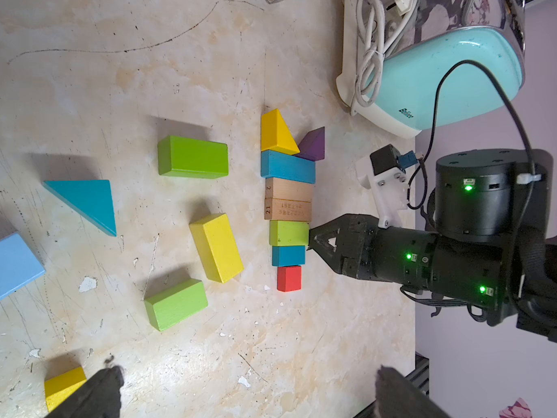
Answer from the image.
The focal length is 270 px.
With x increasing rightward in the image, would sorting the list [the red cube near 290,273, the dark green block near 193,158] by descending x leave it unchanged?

Yes

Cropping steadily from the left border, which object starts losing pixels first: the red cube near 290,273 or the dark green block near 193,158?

The dark green block

